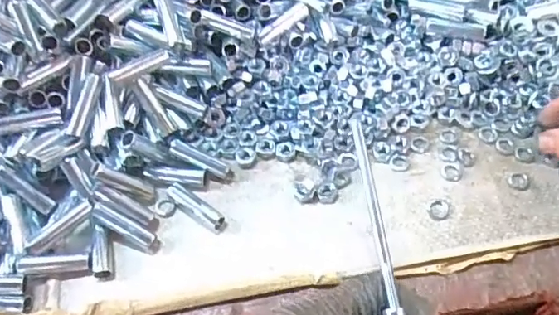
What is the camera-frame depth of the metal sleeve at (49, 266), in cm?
32.3
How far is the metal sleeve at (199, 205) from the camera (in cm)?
34.3
